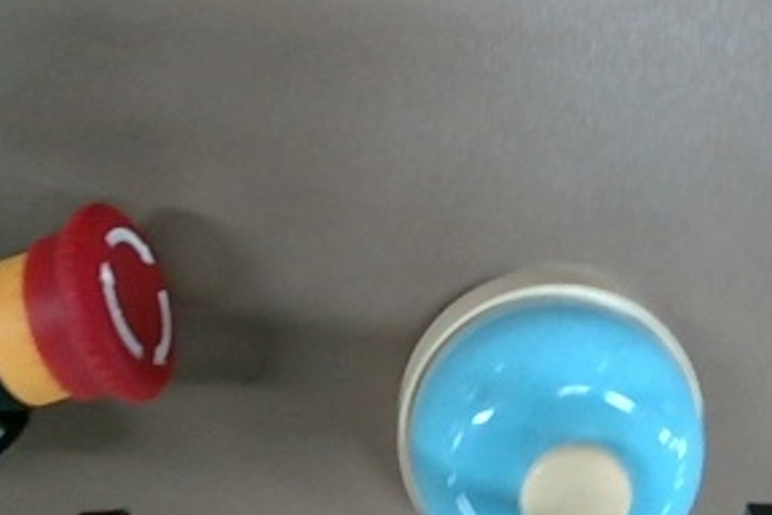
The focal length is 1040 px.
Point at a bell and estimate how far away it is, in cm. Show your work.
Pixel: (548, 433)
Endpoints: (398, 434), (706, 434)
Apparent size = 706 - 398 = 308 px
Actual size ≈ 6.1 cm
Distance = focal length * actual size / apparent size = 1040 * 6.1 / 308 = 20.6 cm
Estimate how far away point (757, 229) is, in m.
0.223
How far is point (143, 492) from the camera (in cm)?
21.8
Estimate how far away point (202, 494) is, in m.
0.219
